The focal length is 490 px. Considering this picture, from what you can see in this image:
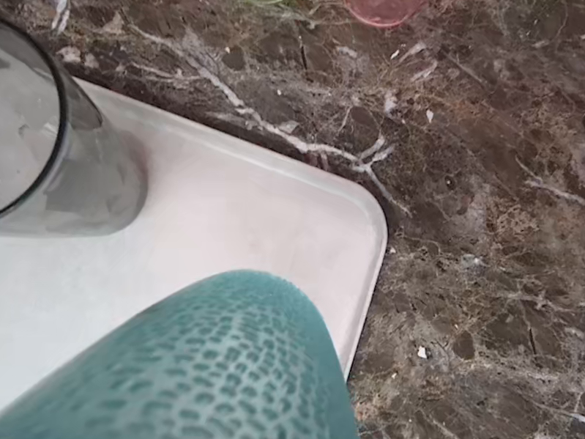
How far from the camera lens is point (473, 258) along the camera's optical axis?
33.7cm

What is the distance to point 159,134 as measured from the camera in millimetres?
350

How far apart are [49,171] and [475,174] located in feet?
0.869

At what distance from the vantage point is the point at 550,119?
346 millimetres

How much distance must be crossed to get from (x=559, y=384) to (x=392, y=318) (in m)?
0.125

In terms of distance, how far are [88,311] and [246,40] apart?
0.201 meters

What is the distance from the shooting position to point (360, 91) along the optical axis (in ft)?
1.160

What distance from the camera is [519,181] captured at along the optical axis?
34.2 centimetres

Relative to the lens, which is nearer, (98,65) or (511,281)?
(511,281)

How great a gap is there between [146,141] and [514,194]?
0.855ft

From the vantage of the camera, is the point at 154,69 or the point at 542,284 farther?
the point at 154,69

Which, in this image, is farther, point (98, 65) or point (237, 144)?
point (98, 65)

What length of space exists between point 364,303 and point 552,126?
187 millimetres

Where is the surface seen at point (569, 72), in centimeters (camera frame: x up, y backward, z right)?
(10.4, -35.0, 21.2)

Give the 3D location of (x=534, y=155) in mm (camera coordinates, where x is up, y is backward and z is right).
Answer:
(44, -343, 180)

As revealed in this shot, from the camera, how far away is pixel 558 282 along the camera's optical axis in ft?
1.090

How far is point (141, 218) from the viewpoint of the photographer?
344mm

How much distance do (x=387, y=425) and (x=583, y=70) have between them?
11.18 inches

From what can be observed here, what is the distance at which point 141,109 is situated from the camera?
0.344 metres

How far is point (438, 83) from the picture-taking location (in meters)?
0.353

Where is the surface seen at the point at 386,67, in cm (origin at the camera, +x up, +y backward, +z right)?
(10.4, -35.5, 7.0)
